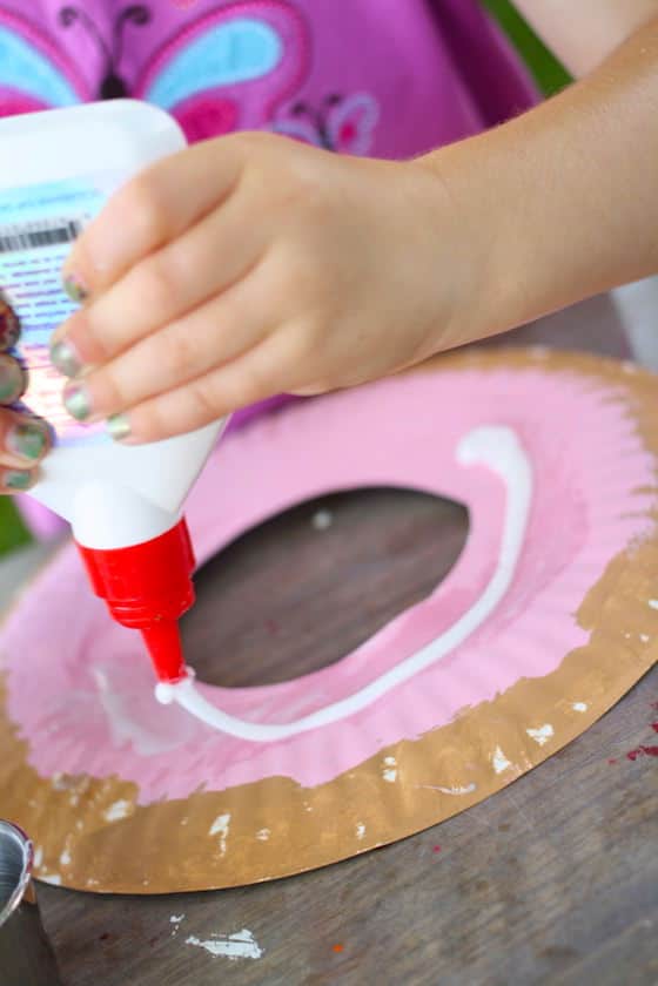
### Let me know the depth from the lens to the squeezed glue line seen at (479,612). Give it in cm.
43.2 cm, roughly.

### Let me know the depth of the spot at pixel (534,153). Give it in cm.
38.3 cm, roughly.

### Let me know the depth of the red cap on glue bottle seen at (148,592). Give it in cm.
37.4 cm, roughly.

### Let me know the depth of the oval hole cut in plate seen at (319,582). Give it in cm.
48.7 cm, roughly.

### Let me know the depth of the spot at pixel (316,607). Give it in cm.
47.4 cm, roughly.

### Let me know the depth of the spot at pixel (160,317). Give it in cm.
32.9 cm, roughly.

